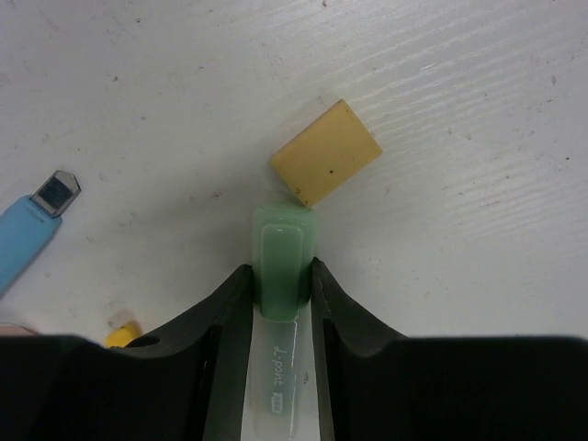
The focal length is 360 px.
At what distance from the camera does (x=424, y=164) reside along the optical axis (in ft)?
0.440

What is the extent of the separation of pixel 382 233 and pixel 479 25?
0.078 m

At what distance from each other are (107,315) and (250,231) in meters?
0.080

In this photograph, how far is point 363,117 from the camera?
0.129 m

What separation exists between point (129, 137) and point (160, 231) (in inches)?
1.51

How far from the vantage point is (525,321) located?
0.157 metres

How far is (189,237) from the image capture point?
5.85 inches

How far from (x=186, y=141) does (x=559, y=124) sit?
0.442ft

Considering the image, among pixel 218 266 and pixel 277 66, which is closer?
pixel 277 66

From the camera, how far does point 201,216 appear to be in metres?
0.145

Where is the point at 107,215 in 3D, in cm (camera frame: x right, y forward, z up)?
(-7.6, 14.6, 0.3)

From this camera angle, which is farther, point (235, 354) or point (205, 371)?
point (235, 354)

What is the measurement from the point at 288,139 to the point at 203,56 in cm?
4.0

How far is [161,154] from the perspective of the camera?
137 millimetres

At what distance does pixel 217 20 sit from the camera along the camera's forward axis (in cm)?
12.0

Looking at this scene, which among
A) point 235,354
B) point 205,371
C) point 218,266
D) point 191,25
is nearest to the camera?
point 205,371

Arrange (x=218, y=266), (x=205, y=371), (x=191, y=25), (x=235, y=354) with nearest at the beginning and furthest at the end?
(x=205, y=371) < (x=235, y=354) < (x=191, y=25) < (x=218, y=266)

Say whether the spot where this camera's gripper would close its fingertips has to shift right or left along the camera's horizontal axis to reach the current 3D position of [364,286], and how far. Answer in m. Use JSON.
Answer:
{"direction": "right", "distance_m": 0.034}

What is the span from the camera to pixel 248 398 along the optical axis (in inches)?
6.94

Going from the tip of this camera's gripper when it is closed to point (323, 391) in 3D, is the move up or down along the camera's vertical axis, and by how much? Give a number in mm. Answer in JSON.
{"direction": "down", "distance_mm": 17}

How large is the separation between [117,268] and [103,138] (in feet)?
0.182

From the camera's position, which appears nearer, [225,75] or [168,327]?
[168,327]

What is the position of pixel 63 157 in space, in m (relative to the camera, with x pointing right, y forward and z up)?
(-0.089, 0.138, 0.025)

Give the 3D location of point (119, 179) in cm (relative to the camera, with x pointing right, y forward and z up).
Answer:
(-6.9, 14.1, 1.7)

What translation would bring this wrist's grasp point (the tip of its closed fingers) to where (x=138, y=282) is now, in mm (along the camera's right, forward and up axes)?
(-63, 8, -7)

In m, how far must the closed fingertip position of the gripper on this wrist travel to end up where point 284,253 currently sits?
0.021

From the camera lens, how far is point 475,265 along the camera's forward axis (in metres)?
0.148
